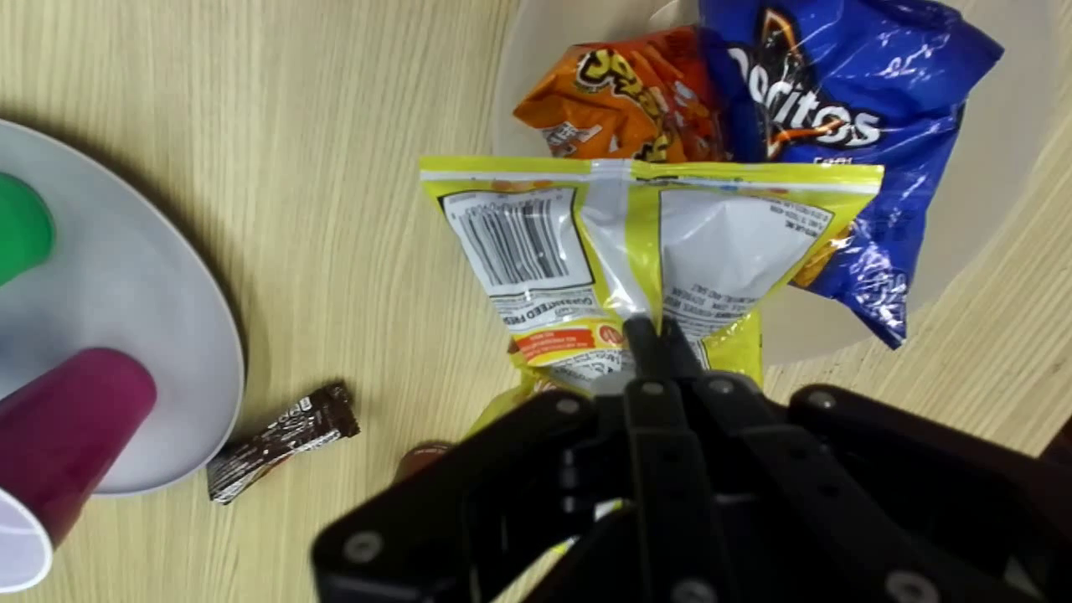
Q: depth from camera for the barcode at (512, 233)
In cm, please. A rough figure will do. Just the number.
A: 16
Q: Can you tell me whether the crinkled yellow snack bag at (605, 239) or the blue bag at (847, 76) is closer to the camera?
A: crinkled yellow snack bag
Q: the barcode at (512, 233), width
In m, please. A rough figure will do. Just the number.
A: 0.02
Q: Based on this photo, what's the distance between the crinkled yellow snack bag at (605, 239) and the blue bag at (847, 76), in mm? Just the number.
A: 129
